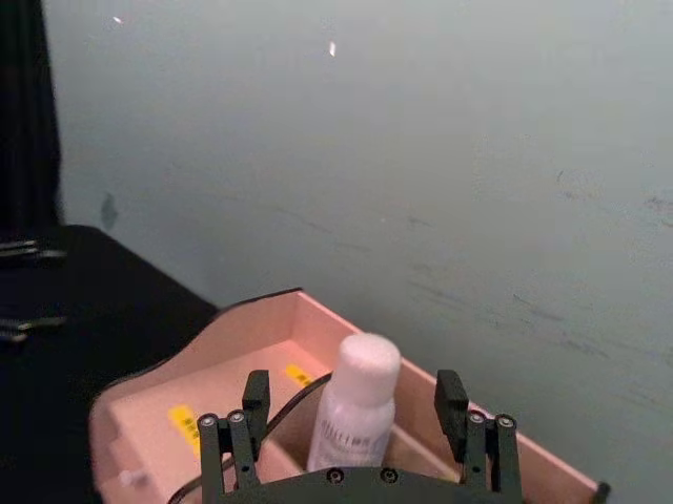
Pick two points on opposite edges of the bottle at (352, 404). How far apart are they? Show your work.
Actual size ≈ 4.1 cm
Edge pixels: (321, 398), (393, 413)
Apparent size = √((393 - 321)² + (413 - 398)²) = 74 px
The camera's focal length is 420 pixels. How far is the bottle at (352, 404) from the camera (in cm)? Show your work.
Depth = focal length · actual size / apparent size = 420 · 4.1 / 74 = 23.3 cm
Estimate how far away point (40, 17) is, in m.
0.793
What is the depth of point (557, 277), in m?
0.323
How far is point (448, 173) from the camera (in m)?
0.362
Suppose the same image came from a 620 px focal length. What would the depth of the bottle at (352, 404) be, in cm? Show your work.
Depth = focal length · actual size / apparent size = 620 · 4.1 / 74 = 34.4 cm
